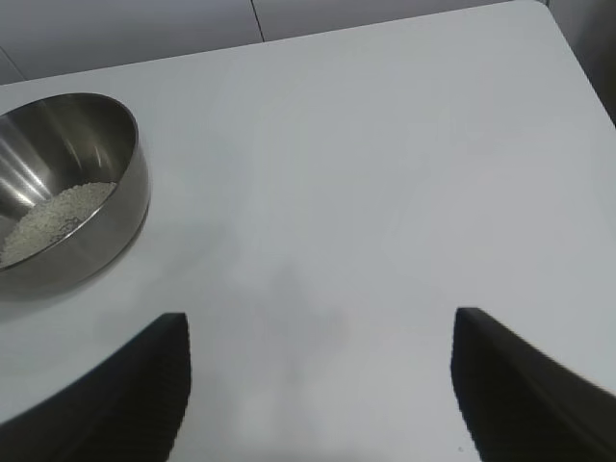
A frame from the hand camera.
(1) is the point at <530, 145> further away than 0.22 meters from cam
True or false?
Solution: True.
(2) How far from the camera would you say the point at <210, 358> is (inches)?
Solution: 13.8 inches.
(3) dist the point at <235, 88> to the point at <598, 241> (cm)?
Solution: 39.3 centimeters.
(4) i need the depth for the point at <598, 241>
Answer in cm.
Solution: 36.5 centimeters.
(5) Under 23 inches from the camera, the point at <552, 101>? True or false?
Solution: True.
